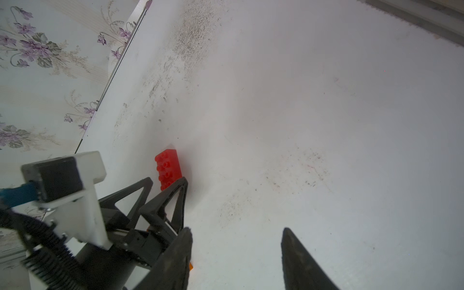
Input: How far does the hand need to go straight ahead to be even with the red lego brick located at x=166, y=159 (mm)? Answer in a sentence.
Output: The forward offset of the red lego brick located at x=166, y=159 from the gripper's fingertips along the tool axis is 167 mm.
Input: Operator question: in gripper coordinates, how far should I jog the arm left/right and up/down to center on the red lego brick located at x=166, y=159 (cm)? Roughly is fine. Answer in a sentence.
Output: To line the gripper up with the red lego brick located at x=166, y=159 in its own frame, it should move 11 cm left and 5 cm down.
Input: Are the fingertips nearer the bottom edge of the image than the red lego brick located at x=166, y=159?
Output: Yes.
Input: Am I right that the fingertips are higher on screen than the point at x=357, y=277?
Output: Yes.
